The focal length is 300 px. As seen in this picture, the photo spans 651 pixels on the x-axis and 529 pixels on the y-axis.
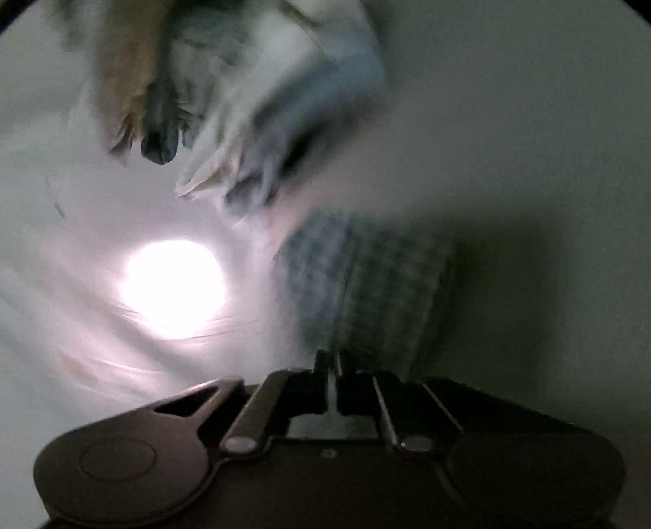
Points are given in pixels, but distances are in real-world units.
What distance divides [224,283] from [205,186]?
0.241 m

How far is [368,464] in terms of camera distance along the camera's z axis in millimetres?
50

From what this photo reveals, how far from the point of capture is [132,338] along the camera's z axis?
41.8cm

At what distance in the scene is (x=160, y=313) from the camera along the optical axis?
439 millimetres

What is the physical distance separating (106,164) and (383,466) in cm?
59.1

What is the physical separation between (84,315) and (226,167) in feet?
1.318

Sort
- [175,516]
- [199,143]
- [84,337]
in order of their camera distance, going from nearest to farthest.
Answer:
[175,516] → [199,143] → [84,337]

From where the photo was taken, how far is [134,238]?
0.422 meters

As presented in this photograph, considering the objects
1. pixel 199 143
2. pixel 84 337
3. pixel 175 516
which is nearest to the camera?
pixel 175 516

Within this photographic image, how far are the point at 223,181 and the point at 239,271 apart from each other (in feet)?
0.810

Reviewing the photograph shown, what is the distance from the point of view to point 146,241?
16.95 inches

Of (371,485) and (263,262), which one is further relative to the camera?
(263,262)

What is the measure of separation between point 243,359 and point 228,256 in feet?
0.575

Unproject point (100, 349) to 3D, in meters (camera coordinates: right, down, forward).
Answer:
(-0.397, 0.114, 0.397)

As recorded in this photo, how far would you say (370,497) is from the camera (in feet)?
0.136

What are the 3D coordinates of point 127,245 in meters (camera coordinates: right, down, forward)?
(-0.340, -0.062, 0.418)

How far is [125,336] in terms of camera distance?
0.414 meters

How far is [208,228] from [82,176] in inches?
10.92

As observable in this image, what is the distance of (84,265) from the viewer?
0.388 m

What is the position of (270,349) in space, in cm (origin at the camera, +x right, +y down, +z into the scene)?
(-10.4, 11.3, 49.7)

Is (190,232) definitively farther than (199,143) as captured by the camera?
Yes

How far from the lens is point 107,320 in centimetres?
40.3

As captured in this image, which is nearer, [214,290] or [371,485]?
[371,485]
